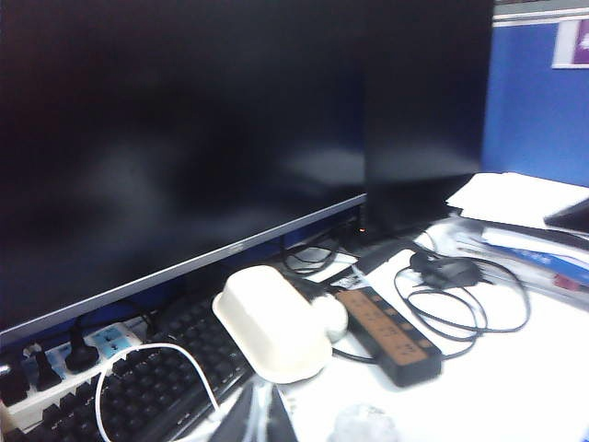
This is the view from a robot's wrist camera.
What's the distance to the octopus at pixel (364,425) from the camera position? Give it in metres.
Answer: 0.410 m.
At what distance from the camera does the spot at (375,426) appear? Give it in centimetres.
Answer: 41.1 cm.
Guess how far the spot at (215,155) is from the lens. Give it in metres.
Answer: 0.550 m.
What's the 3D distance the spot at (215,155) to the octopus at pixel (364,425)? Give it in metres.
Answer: 0.364 m.
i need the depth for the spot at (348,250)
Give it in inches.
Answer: 35.2 in.
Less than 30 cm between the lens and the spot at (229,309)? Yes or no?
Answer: No.
